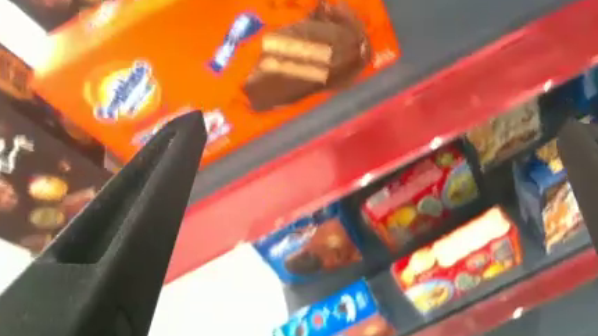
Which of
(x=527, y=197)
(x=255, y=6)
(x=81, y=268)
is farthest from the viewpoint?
(x=527, y=197)

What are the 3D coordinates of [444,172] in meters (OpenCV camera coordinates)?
(0.191, 0.006, 0.577)

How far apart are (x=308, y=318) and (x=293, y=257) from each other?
0.341 feet

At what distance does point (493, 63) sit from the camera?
0.249 metres

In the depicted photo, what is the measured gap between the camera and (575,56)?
0.818ft

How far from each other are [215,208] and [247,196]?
0.069ft

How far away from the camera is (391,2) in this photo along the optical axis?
0.302 meters

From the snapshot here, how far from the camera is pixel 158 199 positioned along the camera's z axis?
0.333 ft

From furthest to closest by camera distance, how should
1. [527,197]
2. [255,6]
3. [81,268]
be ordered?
[527,197]
[255,6]
[81,268]

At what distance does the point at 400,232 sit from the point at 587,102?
12.53 inches

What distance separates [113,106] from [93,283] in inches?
7.43

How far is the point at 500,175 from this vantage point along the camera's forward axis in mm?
626

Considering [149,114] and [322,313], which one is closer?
[149,114]

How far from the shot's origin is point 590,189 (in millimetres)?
103

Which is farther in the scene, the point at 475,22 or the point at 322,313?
the point at 322,313

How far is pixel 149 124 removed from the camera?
0.864 ft

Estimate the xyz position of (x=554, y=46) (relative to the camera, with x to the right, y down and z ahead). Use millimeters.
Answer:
(148, -70, 246)

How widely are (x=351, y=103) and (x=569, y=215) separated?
0.372 metres

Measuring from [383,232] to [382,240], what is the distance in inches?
1.34

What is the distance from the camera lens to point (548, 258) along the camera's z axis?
542mm

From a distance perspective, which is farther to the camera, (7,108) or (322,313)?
(322,313)

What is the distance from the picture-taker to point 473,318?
0.571 meters

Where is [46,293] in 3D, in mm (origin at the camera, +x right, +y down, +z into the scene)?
(-40, 20, 77)
